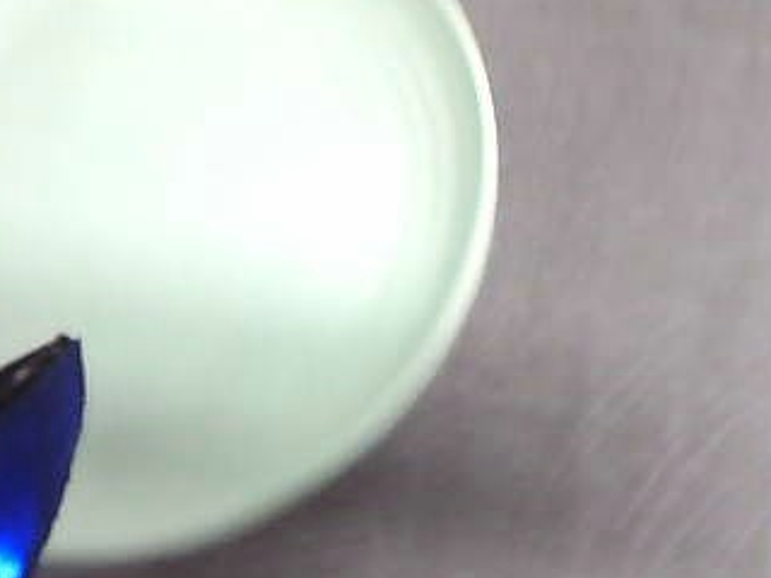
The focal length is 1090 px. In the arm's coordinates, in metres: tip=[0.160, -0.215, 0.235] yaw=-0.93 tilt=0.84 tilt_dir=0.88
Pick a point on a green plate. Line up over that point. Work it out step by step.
Green plate: pixel (177, 131)
Going straight down, the gripper lands at: (651, 550)
Error right in the picture ~ -0.115 m
Error up in the picture ~ 0.107 m
Picture right, in the arm's axes = (cos(yaw), sin(yaw)) = (cos(-0.93), sin(-0.93)) = (0.598, -0.802)
Picture up, in the arm's axes = (-sin(yaw), cos(yaw)) = (0.802, 0.598)
Move = error right * picture right + error up * picture up = -0.115 * (0.598, -0.802) + 0.107 * (0.802, 0.598) = (0.017, 0.156) m
Goal = tip + move = (0.160, -0.215) + (0.017, 0.156) = (0.177, -0.059) m
Length of the move = sqrt(0.017**2 + 0.156**2) = 0.157 m
Lined up before moving (within 0.02 m)? 0.157 >= 0.02, so no
